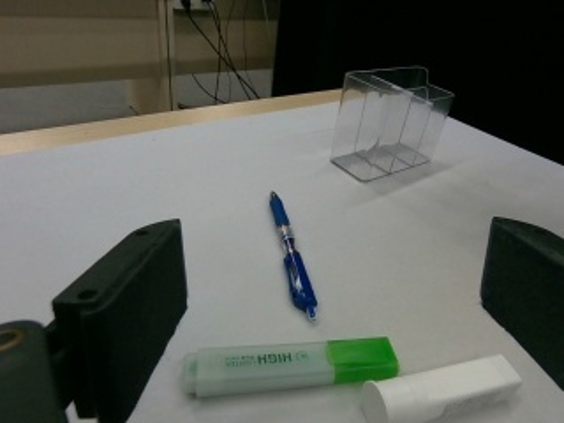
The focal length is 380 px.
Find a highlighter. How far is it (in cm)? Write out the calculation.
Position in the image: (293, 365)
Edge pixels: (184, 374), (397, 360)
Apparent size = sqrt((397 - 184)^2 + (374 - 360)^2) = 213 px
Physical size ≈ 11.9 cm
Depth = focal length * physical size / apparent size = 380 * 11.9 / 213 = 21.2 cm
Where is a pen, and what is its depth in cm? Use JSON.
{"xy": [291, 258], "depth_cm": 28.9}
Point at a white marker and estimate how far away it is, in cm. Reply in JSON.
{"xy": [443, 393], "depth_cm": 19.8}
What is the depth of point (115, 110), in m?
2.137
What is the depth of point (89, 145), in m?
0.404
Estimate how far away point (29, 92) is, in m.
2.146
